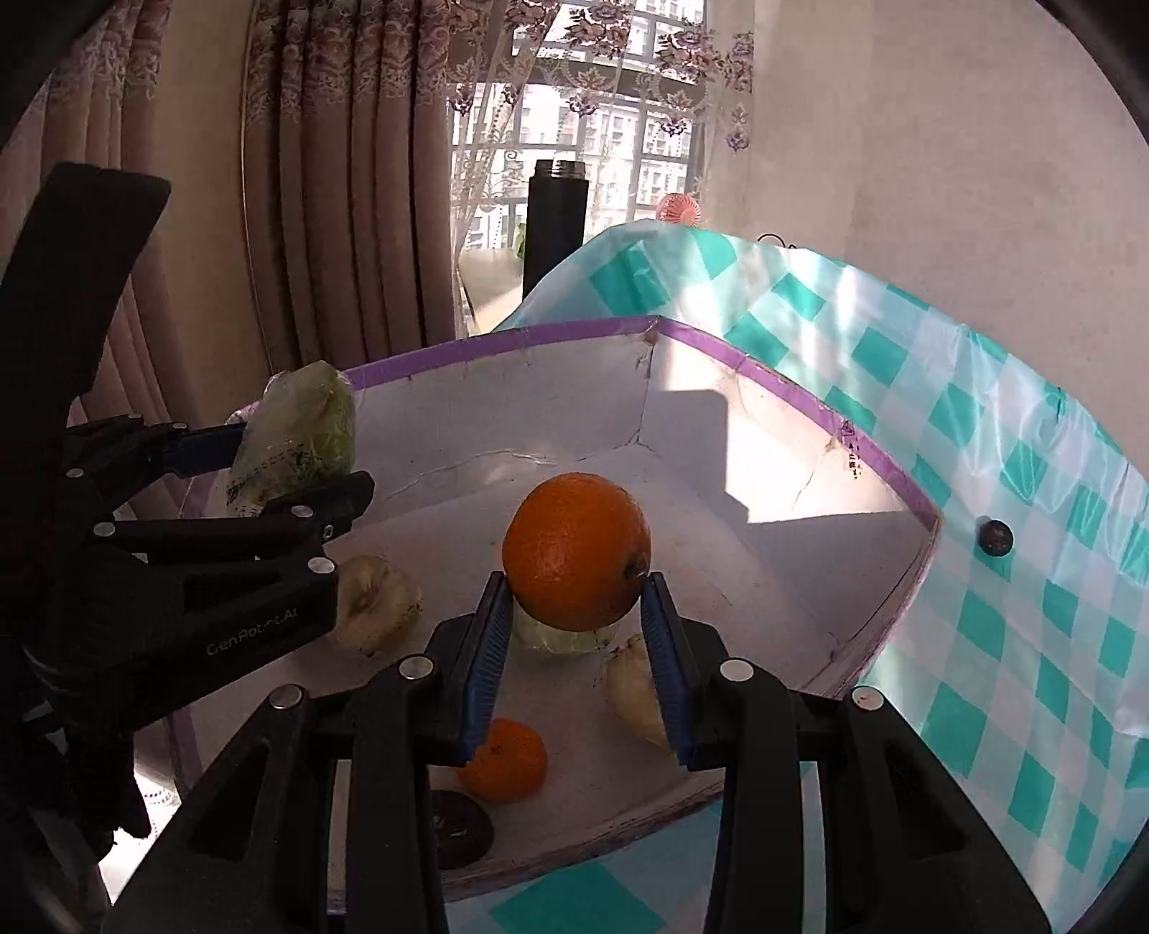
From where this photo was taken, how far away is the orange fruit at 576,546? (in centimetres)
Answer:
10.6 centimetres
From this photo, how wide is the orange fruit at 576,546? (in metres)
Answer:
0.038 metres
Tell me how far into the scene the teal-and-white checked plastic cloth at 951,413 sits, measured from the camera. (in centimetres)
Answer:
34.5 centimetres
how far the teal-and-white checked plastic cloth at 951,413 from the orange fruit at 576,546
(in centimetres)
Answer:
47.5 centimetres
